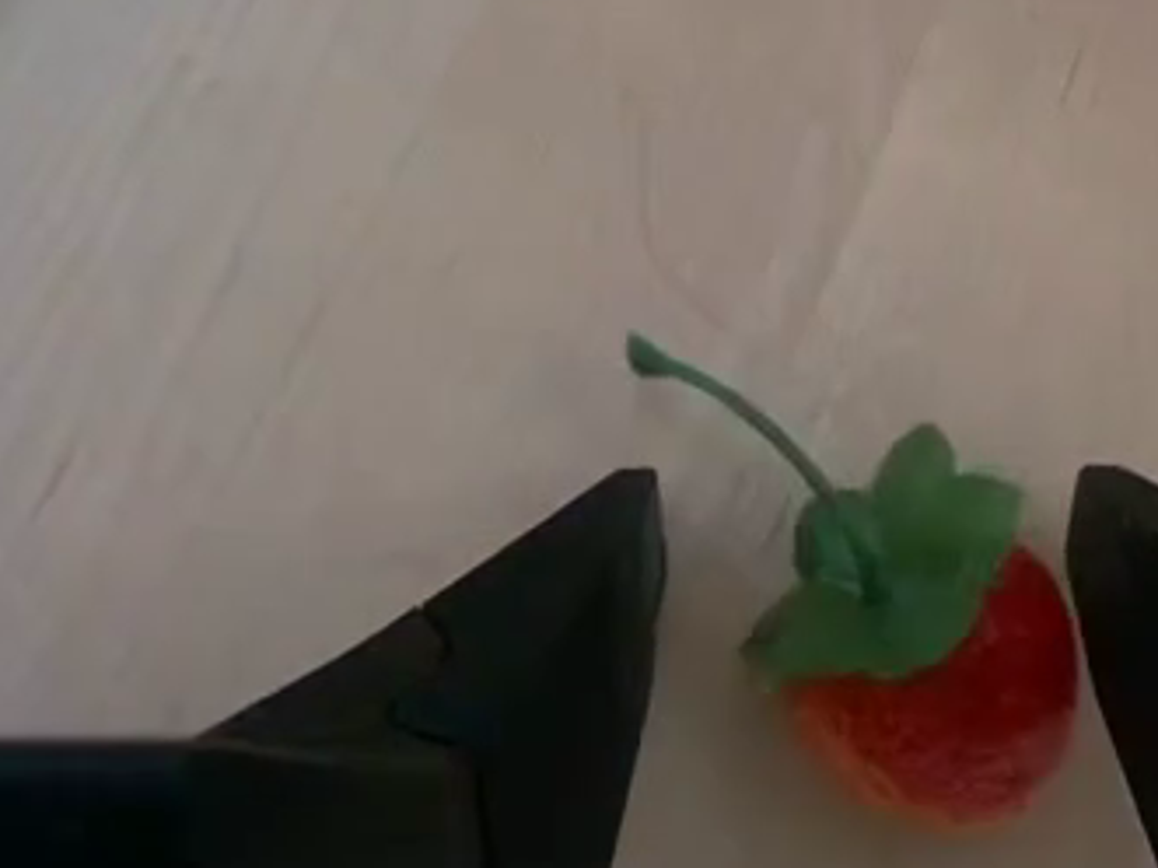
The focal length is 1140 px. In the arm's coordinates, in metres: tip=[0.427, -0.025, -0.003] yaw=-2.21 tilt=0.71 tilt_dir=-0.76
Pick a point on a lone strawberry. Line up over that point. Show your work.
Lone strawberry: at (928, 677)
Going straight down, the gripper lands at: (839, 524)
Offset right in the picture ~ 0.006 m
Offset up in the picture ~ -0.014 m
Picture right, in the arm's axes = (cos(yaw), sin(yaw)) = (cos(-2.21), sin(-2.21)) = (-0.597, -0.803)
Picture up, in the arm's axes = (-sin(yaw), cos(yaw)) = (0.803, -0.597)
Move = offset right * picture right + offset up * picture up = 0.006 * (-0.597, -0.803) + (-0.014) * (0.803, -0.597) = (-0.015, 0.004) m
Goal = tip + move = (0.427, -0.025) + (-0.015, 0.004) = (0.412, -0.021) m
Distance to move = sqrt((-0.015)**2 + 0.004**2) = 0.016 m
Already lined up (within 0.02 m)? 0.016 < 0.02, so yes
